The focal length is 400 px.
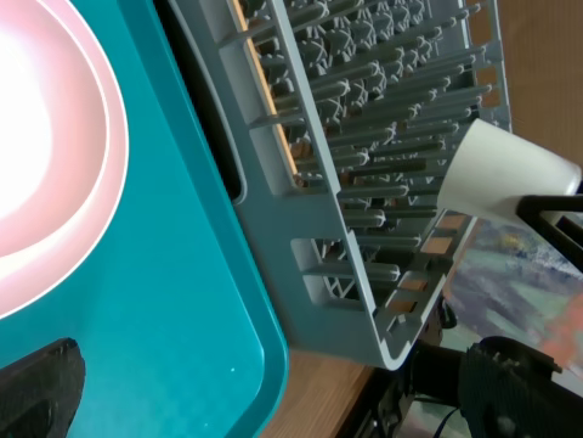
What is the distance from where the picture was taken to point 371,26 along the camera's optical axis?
1.364 feet

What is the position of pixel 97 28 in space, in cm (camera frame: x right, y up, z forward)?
(-11.7, 11.4, 23.1)

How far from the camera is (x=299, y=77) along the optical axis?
0.729ft

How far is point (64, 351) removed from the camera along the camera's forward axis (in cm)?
8.5

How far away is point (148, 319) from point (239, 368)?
0.098 m

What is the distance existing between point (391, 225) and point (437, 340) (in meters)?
0.222

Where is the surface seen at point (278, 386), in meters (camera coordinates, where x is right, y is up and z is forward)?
(-0.011, -0.142, 0.334)

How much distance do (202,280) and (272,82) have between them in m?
0.148

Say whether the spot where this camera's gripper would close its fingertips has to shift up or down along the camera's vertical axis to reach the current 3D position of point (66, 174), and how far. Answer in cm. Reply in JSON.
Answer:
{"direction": "up", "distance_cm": 5.7}

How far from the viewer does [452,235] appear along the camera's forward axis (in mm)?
457

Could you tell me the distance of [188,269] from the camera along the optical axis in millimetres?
281

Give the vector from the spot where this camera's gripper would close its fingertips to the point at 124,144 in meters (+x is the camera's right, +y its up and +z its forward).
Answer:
(-0.086, 0.075, 0.116)

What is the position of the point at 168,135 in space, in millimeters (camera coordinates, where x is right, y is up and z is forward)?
(-85, 57, 269)

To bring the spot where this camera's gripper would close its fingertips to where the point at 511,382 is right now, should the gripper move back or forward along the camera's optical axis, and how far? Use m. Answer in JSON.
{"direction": "back", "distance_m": 0.018}

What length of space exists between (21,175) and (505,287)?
3.533ft

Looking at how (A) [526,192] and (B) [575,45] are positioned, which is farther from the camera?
(B) [575,45]

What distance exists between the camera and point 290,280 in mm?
311

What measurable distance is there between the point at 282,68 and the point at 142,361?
0.204m

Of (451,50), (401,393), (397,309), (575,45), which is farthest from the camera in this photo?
(575,45)

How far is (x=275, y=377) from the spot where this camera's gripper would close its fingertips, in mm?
263

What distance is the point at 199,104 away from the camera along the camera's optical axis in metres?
0.267

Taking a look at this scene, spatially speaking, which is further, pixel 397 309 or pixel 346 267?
pixel 397 309

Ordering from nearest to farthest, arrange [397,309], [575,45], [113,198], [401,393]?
[113,198] → [397,309] → [401,393] → [575,45]

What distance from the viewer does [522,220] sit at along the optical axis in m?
0.307

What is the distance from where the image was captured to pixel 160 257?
0.264m

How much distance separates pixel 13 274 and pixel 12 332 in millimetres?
35
